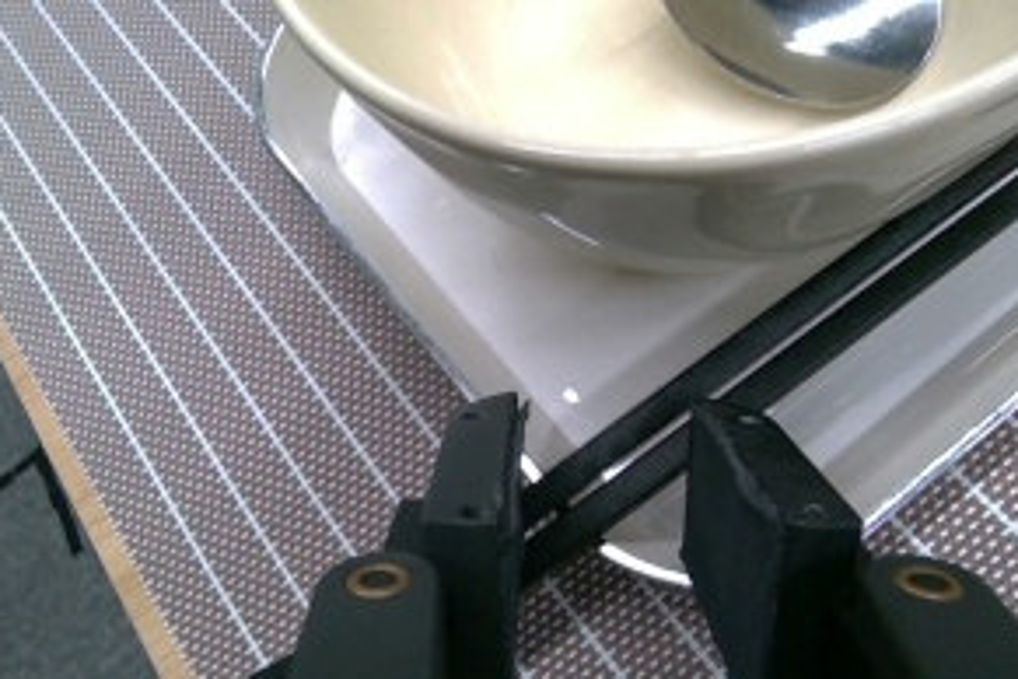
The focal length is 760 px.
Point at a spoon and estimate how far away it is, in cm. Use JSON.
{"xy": [834, 54], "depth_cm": 11.9}
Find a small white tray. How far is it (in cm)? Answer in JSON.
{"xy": [568, 330], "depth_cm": 14.5}
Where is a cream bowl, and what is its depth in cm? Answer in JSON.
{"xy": [550, 96], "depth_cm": 14.7}
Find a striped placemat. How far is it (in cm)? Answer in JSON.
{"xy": [236, 393], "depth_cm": 15.8}
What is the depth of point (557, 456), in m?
0.139
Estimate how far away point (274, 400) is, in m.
0.156
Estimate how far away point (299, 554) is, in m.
0.146
